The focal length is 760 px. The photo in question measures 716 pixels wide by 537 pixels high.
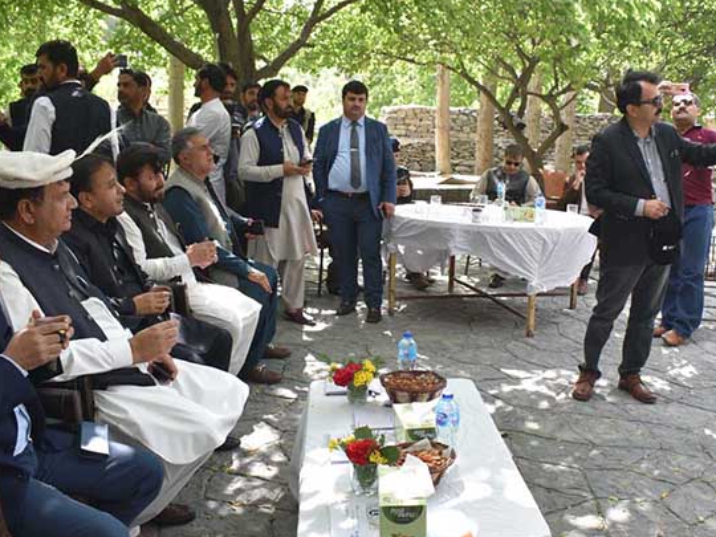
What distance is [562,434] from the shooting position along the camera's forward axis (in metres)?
4.08

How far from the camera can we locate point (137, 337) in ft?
9.27

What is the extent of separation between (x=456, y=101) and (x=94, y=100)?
23.8 m

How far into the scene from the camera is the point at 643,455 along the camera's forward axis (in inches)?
150

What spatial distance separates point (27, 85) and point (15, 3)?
4.37ft

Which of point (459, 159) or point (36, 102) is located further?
point (459, 159)

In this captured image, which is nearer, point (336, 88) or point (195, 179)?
point (195, 179)

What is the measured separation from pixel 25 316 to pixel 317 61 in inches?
419

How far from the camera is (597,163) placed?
168 inches

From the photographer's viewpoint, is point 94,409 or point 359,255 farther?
point 359,255

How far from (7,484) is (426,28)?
26.1ft

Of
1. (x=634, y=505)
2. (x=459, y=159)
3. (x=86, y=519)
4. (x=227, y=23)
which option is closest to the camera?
(x=86, y=519)

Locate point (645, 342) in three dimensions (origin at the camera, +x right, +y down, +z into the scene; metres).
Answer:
(1.75, 0.45, 4.53)

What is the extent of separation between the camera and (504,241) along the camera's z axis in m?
5.84

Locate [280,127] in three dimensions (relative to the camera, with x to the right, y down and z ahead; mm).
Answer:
(-597, -1093, 5994)

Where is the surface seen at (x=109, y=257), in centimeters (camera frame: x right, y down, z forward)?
(-112, -5, 355)

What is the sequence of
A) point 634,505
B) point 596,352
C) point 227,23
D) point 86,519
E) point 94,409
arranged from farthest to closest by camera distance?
point 227,23, point 596,352, point 634,505, point 94,409, point 86,519

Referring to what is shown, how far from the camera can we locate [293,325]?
20.1 feet

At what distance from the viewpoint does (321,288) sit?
731 centimetres

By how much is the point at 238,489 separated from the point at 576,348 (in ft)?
10.2

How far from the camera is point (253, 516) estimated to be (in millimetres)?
3242

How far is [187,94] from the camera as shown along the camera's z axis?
2722 cm

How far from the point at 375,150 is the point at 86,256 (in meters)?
3.08
